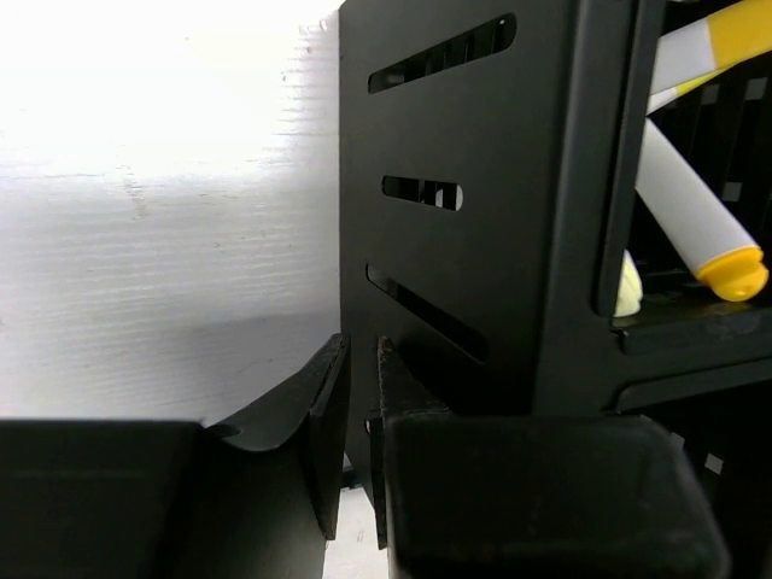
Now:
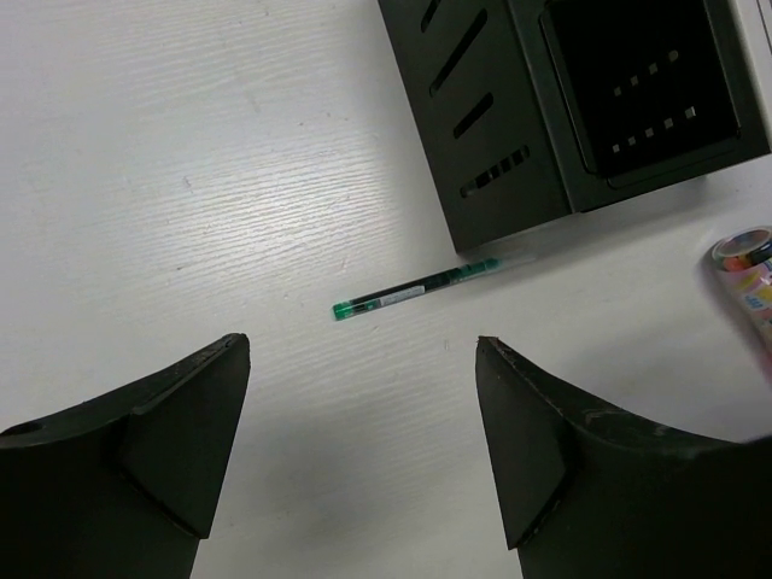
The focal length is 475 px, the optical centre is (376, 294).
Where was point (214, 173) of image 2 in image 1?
[52, 310]
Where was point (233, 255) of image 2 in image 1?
hidden
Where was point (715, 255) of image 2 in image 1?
hidden
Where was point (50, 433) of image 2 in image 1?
on the gripper
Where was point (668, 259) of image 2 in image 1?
hidden
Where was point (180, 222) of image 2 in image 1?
out of view
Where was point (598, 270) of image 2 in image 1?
hidden
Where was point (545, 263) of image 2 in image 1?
hidden
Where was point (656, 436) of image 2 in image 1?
on the gripper
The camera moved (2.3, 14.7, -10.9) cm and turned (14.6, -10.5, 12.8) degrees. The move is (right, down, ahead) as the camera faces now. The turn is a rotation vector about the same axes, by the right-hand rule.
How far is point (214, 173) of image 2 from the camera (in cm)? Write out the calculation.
Same point in image 1: (52, 310)
Lens distortion: small
Without the rotation = (52, 310) rotated by (-14.6, 10.5, -12.8) degrees = (176, 487)
Parallax in y = 487 - 173 = 314 px
Pixels from centre = 487 - 294 = 193 px
Depth = (focal length · move down - pixels from centre · move ahead) / parallax = (475 · 14.7 - 193 · (-10.9)) / 314 = (6982.5 - (-2103.7)) / 314 = 9086.2 / 314 = 28.9 cm
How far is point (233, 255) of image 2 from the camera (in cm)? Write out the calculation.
Same point in image 1: hidden, so can't triangulate
Depth ≈ 28.9 cm
